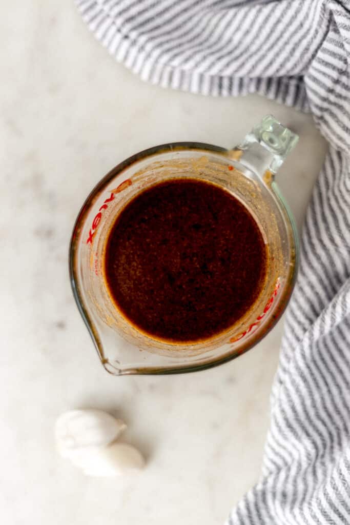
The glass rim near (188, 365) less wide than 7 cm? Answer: Nope.
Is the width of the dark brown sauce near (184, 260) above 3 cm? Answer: Yep.
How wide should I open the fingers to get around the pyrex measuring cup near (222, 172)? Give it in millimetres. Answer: 95 mm.
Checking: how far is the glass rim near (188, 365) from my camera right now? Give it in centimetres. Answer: 34.5 cm.
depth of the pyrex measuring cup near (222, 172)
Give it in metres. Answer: 0.355 m.
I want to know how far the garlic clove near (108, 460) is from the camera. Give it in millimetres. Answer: 381 mm.
